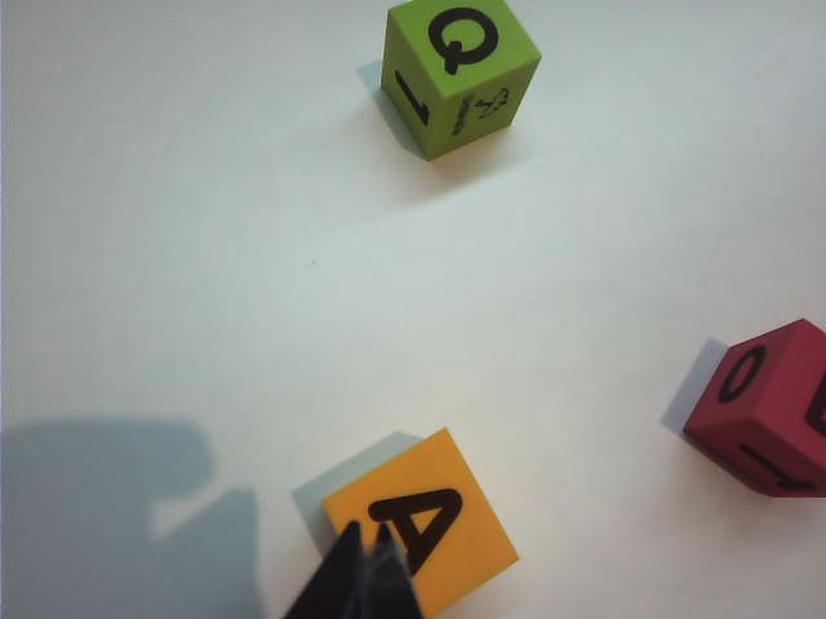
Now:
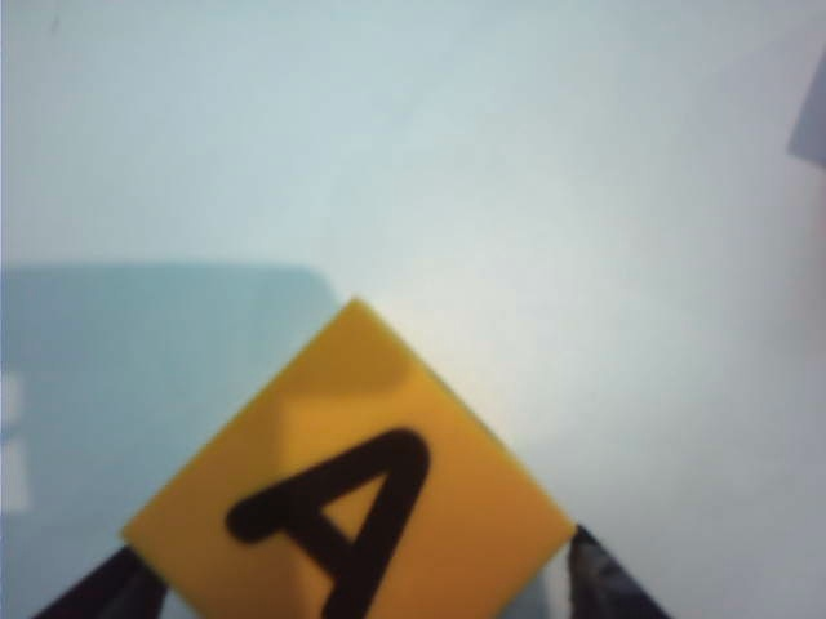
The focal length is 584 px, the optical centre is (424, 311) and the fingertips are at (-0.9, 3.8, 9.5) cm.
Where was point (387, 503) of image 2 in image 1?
[439, 521]
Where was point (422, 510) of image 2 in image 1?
[455, 528]
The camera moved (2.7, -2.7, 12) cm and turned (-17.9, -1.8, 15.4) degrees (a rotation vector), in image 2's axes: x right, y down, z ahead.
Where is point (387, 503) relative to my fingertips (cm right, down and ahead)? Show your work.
Same point in image 1: (439, 521)
Lens distortion: small
Without the rotation = (439, 521) rotated by (17.9, 1.8, -15.4) degrees = (485, 319)
Shift in y = 319 - 503 = -184 px
Pixels from centre = 319 - 311 = 8 px
Depth = (focal length * move down - pixels from centre * move ahead) / shift = (584 * (-2.7) - 8 * 12) / (-184) = (-1576.8 - 96) / (-184) = -1672.8 / (-184) = 9.1 cm
Right of the camera = (x - centre x) * depth / focal length = (387 - 424) * 9.1 / 584 = -0.6 cm
Down from the camera = (y - centre y) * depth / focal length = (503 - 311) * 9.1 / 584 = 3.0 cm
Offset = (right, down, depth) - fingertips = (-0.6, 3.0, 9.1) - (-0.9, 3.8, 9.5) = (0.3, -0.8, -0.4) cm
Between the fingers? yes
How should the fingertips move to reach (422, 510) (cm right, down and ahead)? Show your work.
Same point in image 1: (455, 528)
Lens distortion: small
Without the rotation = (455, 528) rotated by (17.9, 1.8, -15.4) degrees = (501, 322)
Shift in y = 322 - 510 = -188 px
Pixels from centre = 322 - 311 = 11 px
Depth = (focal length * move down - pixels from centre * move ahead) / shift = (584 * (-2.7) - 11 * 12) / (-188) = (-1576.8 - 132) / (-188) = -1708.8 / (-188) = 9.1 cm
Right of the camera = (x - centre x) * depth / focal length = (422 - 424) * 9.1 / 584 = 0.0 cm
Down from the camera = (y - centre y) * depth / focal length = (510 - 311) * 9.1 / 584 = 3.1 cm
Offset = (right, down, depth) - fingertips = (0.0, 3.1, 9.1) - (-0.9, 3.8, 9.5) = (0.9, -0.7, -0.4) cm
Between the fingers? yes
